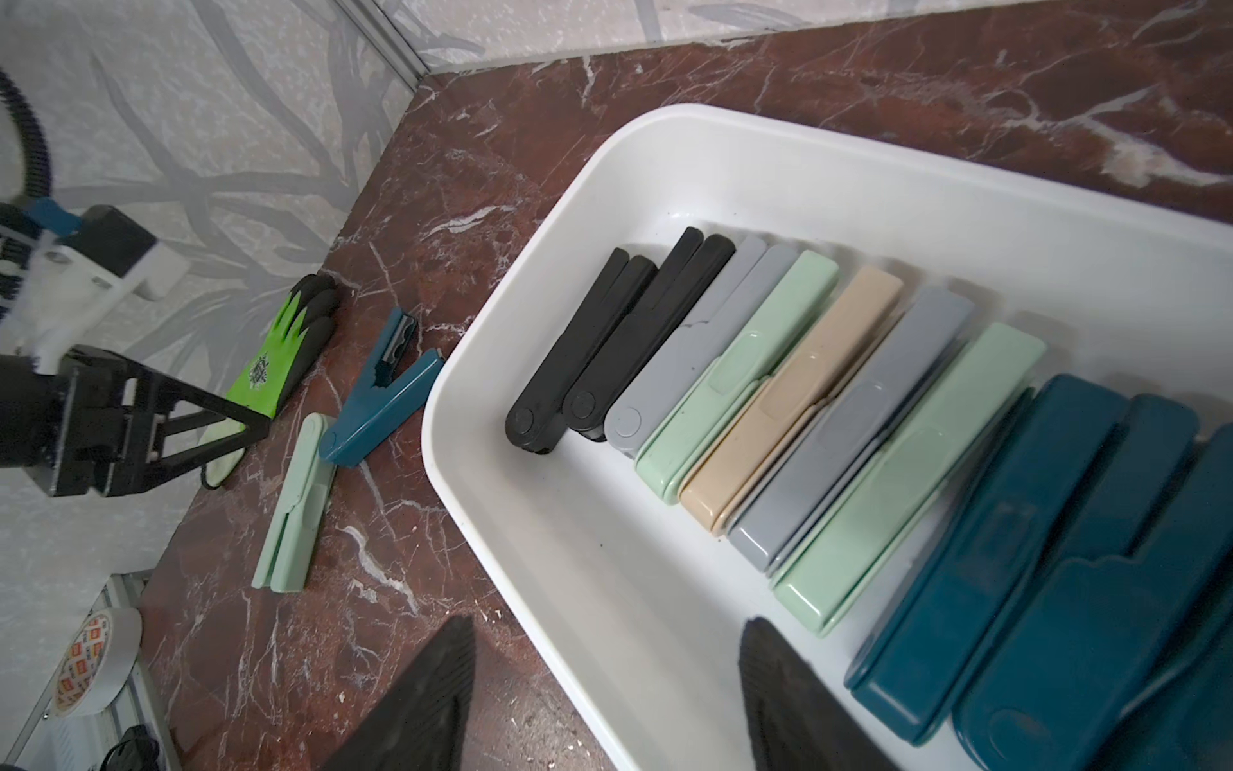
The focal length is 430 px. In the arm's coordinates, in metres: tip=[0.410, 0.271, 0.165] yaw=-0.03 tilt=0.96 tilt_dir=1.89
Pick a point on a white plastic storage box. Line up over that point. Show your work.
White plastic storage box: pixel (631, 598)
Going straight down, the gripper lands at: (737, 612)
Gap right in the picture ~ -0.056 m
Gap up in the picture ~ 0.005 m
Picture right, in the arm's axes = (cos(yaw), sin(yaw)) = (cos(-0.03), sin(-0.03)) = (1.000, -0.030)
Picture up, in the arm's axes = (-sin(yaw), cos(yaw)) = (0.030, 1.000)
Move = gap right * picture right + gap up * picture up = -0.056 * (1.000, -0.030) + 0.005 * (0.030, 1.000) = (-0.056, 0.007) m
Goal = tip + move = (0.410, 0.271) + (-0.056, 0.007) = (0.354, 0.278) m
Length of the move = sqrt((-0.056)**2 + 0.007**2) = 0.056 m
Lined up to begin with (within 0.02 m)? 0.056 >= 0.02, so no
